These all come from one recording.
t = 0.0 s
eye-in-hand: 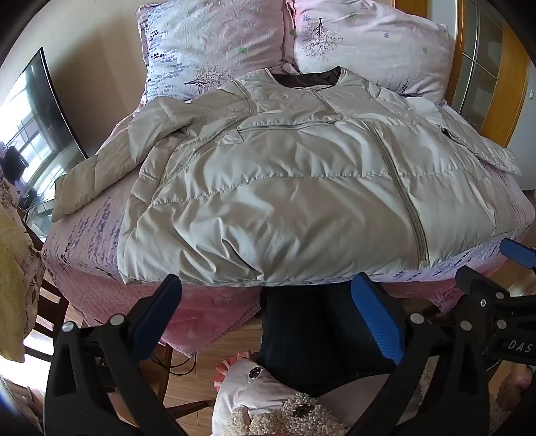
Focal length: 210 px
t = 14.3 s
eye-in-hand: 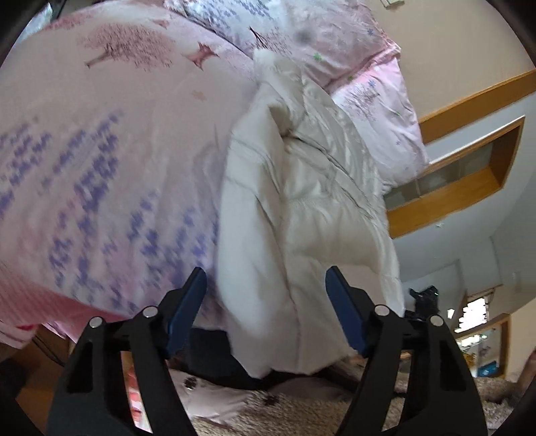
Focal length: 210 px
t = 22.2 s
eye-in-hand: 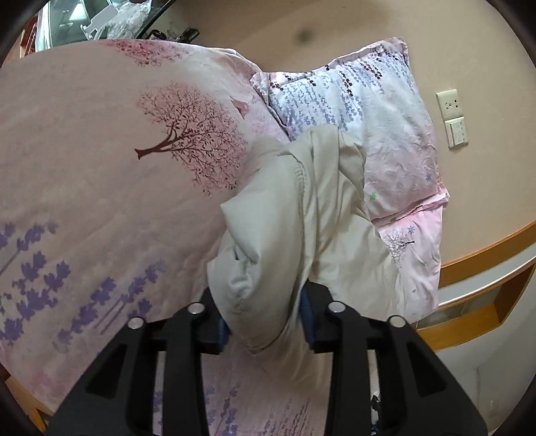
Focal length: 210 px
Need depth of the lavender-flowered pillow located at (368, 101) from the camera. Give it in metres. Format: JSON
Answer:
{"answer_m": 0.347}
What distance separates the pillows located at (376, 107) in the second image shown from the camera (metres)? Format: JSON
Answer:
{"answer_m": 0.502}
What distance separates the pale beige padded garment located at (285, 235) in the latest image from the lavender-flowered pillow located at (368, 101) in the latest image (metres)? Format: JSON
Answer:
{"answer_m": 0.418}
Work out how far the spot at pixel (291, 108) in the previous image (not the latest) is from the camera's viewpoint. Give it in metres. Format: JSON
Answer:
{"answer_m": 0.220}
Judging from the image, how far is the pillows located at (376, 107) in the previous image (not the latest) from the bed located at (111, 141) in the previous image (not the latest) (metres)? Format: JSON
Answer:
{"answer_m": 0.664}
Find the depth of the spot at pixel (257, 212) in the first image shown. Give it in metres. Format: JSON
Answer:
{"answer_m": 0.140}
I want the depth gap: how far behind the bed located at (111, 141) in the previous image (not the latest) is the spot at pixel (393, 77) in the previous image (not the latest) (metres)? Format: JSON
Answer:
{"answer_m": 0.315}
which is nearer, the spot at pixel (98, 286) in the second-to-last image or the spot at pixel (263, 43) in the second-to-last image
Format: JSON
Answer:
{"answer": "spot at pixel (98, 286) in the second-to-last image"}
